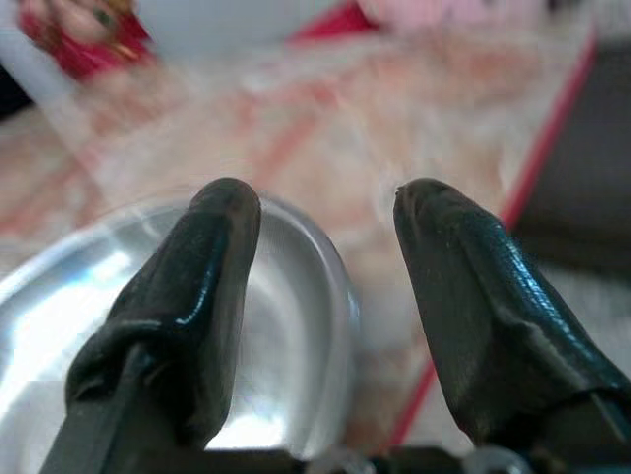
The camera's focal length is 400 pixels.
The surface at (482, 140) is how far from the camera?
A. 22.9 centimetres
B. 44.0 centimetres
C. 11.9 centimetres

A

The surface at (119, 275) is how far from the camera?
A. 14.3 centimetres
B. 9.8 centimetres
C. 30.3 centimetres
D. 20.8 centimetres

D

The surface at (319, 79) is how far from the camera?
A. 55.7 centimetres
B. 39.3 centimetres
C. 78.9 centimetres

B

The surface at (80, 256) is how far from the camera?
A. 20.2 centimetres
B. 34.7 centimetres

A

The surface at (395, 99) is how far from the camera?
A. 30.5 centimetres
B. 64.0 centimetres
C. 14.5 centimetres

A

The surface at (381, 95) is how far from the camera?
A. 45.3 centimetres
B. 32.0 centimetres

B

